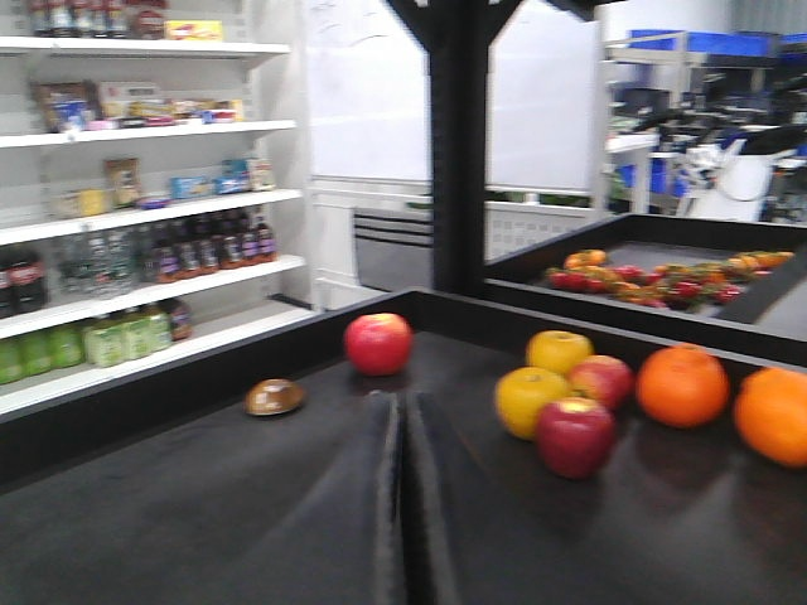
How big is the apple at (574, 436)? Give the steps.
Real size ≈ 8.3 cm
Edge pixels: (561, 476), (587, 398)
Apparent size = √((587 − 561)² + (476 − 398)²) = 82 px
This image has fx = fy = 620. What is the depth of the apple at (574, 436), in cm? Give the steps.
Distance = focal length × real size ÷ apparent size = 620 × 8.3 ÷ 82 = 62.8 cm
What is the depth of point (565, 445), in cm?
60.9
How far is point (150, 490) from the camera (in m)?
0.641
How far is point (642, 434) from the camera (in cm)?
70.7
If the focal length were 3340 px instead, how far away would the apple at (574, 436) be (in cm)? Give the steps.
Distance = focal length × real size ÷ apparent size = 3340 × 8.3 ÷ 82 = 338.1 cm
